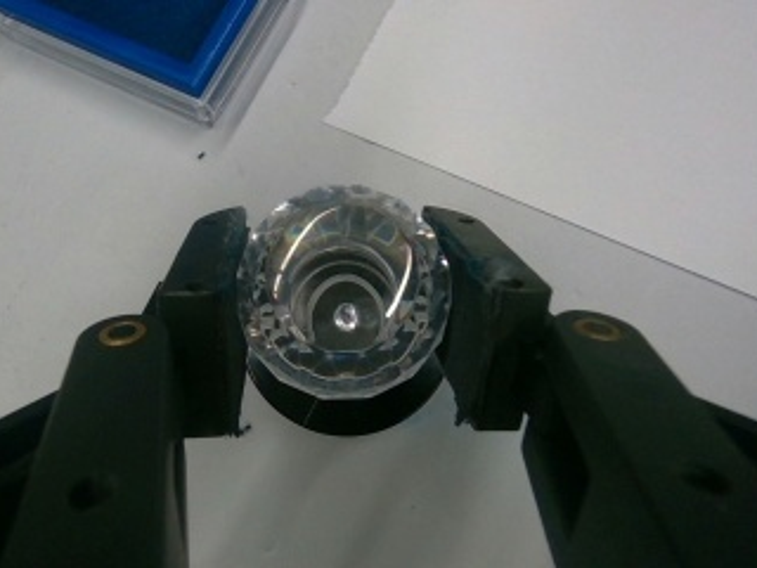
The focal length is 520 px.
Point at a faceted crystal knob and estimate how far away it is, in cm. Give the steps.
Location: (344, 278)
Edge pixels: (344, 188), (344, 398)
Size in the image = 398 - 188 = 210 px
Physical size ≈ 3.9 cm
Distance from the camera = focal length × physical size / size in the image = 520 × 3.9 / 210 = 9.7 cm
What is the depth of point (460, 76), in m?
0.160
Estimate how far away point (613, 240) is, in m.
0.146
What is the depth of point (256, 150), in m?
0.162
